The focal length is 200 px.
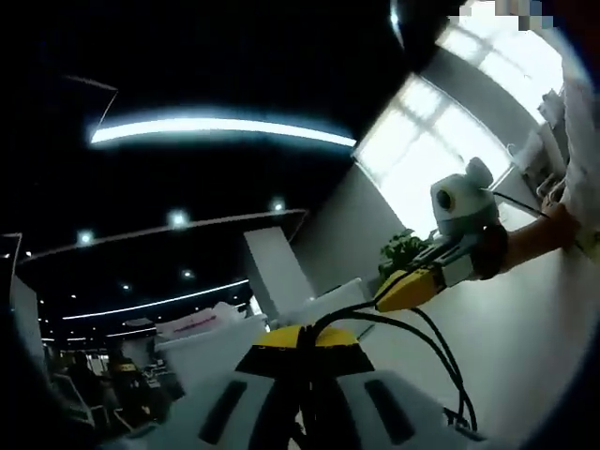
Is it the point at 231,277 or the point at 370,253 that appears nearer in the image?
the point at 370,253

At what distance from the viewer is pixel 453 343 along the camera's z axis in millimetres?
239

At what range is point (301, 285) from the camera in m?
2.991

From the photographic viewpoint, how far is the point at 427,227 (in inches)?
84.86

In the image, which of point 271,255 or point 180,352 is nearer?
point 180,352

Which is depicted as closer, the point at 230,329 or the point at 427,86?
the point at 230,329

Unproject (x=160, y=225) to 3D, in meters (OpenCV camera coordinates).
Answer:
(-2.079, -0.045, 2.252)

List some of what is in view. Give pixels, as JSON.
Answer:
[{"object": "big window", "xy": [441, 141]}]

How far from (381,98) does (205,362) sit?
10.837ft

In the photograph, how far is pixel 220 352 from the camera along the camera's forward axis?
0.498 metres

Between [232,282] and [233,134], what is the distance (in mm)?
3902

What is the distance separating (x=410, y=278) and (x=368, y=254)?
2942 millimetres

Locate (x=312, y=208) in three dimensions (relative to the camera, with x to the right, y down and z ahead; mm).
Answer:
(109, -395, 3886)

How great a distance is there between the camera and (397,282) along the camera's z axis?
16.9 cm

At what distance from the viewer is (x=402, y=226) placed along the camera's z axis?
95.51 inches

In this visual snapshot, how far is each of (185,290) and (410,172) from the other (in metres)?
5.317

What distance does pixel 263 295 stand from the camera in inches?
113.20

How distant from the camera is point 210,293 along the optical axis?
4.636 m
